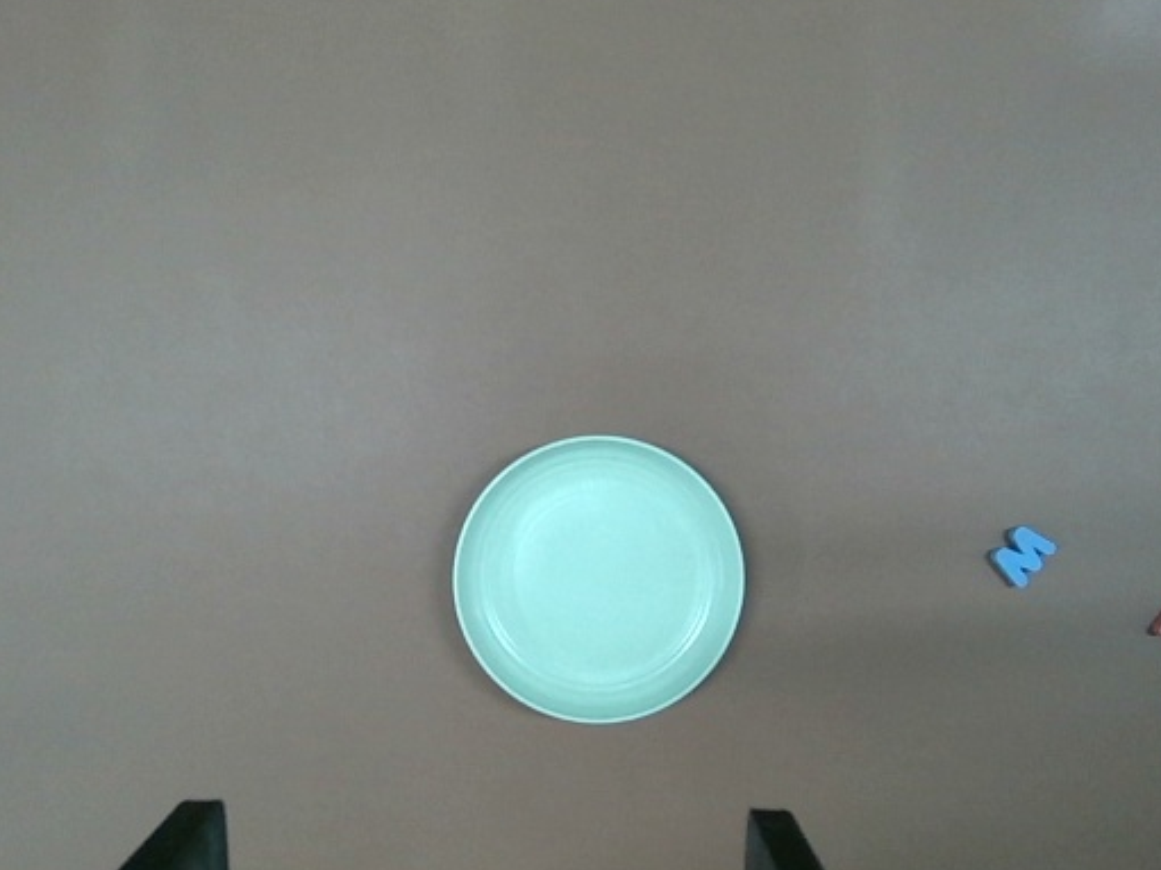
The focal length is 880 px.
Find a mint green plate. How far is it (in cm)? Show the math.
Location: (598, 555)
Opposite edges: (497, 477), (699, 679)
Span in pixels = √((699 − 497)² + (679 − 477)²) = 286 px
True span ≈ 19.8 cm
Depth = focal length × true span ÷ span in pixels = 880 × 19.8 ÷ 286 = 60.9 cm
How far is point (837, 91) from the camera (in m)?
0.603
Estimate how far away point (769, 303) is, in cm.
61.4
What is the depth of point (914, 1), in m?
0.597
